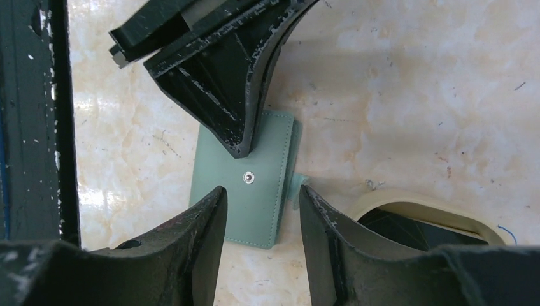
Looking at the spot at column 269, row 61 and the spot at column 311, row 50, the one further back is the spot at column 311, row 50.
Seen from the camera, the spot at column 522, row 169 lies at a depth of 18.9 cm.
The spot at column 411, row 125 is farther from the camera than the spot at column 253, row 106 by 3.7 cm.
The camera sees the spot at column 117, row 67 at a depth of 24.1 cm.
Along the camera's viewing axis, the spot at column 201, row 164 is 21.8 cm out.
The spot at column 201, row 164 and the spot at column 411, row 125 are 16.1 cm apart.
